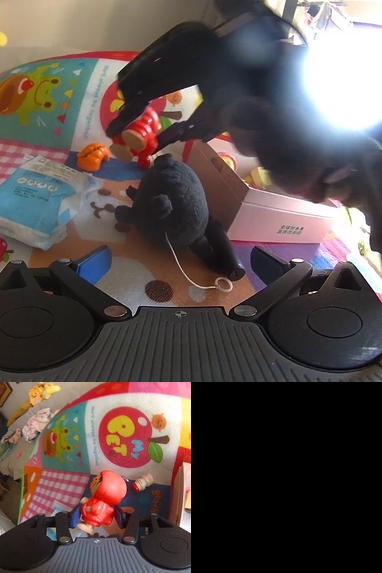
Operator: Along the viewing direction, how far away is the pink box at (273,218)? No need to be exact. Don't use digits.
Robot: two hundred forty-six millimetres
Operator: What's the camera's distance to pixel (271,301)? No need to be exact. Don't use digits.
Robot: sixty-three millimetres
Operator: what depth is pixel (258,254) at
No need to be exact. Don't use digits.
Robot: one hundred twenty-eight millimetres
